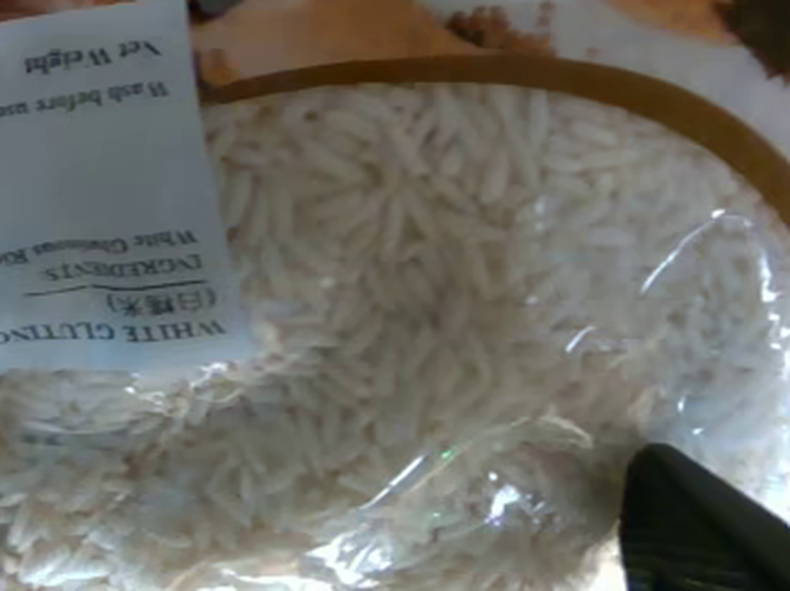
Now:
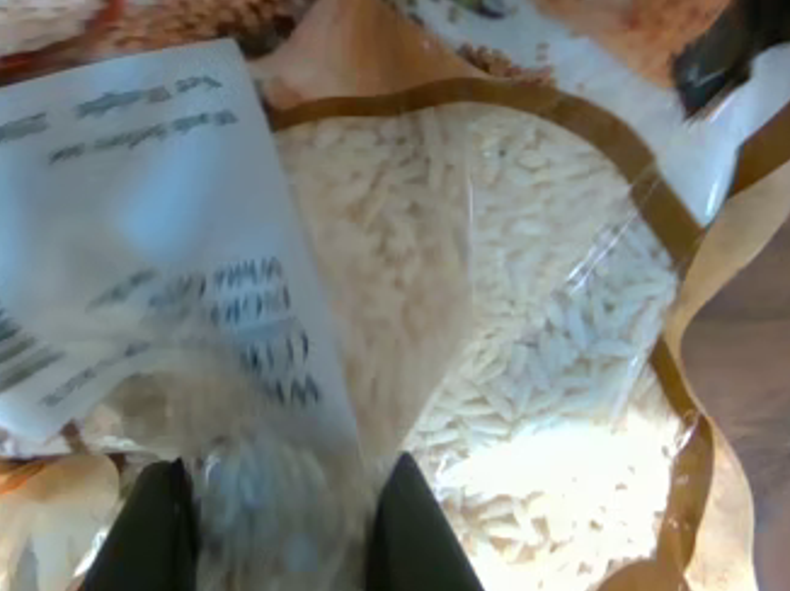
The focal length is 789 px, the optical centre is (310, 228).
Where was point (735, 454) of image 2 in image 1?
out of view
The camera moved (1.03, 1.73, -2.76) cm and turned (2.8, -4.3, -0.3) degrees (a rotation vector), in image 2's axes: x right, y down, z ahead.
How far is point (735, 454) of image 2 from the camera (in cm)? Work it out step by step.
Match in image 1: out of view, so can't triangulate
Depth: about 13.1 cm
